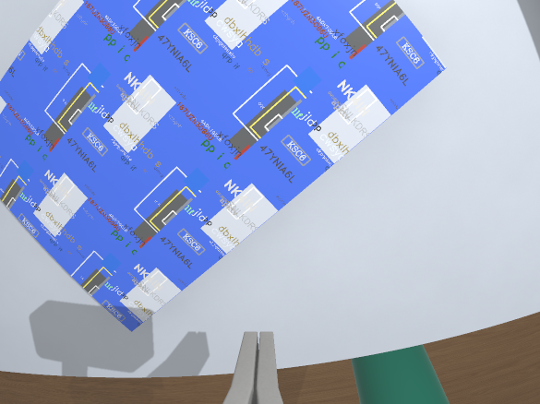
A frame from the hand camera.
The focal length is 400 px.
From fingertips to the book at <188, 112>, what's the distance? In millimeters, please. 108 mm, roughly.
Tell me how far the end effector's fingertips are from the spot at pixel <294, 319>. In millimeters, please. 102 mm in a straight line.
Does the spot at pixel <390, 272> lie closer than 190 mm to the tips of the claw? Yes.
